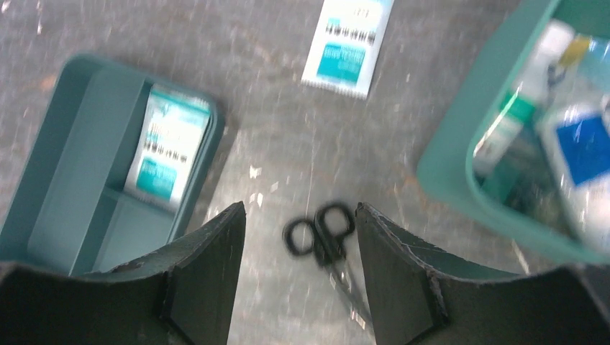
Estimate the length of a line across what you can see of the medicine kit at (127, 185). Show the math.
Physical size ≈ 15.6 cm
Endpoints: (31, 149), (192, 210)
Size in pixels = √((192 − 31)² + (210 − 149)²) = 172 px
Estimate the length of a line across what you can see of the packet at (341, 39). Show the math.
Physical size ≈ 5.8 cm
Endpoints: (315, 32), (378, 50)
Size in pixels = √((378 − 315)² + (50 − 32)²) = 66 px
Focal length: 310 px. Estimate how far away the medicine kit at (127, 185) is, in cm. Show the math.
Distance = focal length × physical size ÷ size in pixels = 310 × 15.6 ÷ 172 = 28.1 cm
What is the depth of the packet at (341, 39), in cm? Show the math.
Distance = focal length × physical size ÷ size in pixels = 310 × 5.8 ÷ 66 = 27.2 cm
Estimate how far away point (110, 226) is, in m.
0.294
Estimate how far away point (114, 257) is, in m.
0.292
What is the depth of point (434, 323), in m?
0.062
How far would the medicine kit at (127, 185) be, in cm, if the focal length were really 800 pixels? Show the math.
Distance = focal length × physical size ÷ size in pixels = 800 × 15.6 ÷ 172 = 72.6 cm
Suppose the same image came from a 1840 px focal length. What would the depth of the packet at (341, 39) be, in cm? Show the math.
Distance = focal length × physical size ÷ size in pixels = 1840 × 5.8 ÷ 66 = 161.7 cm
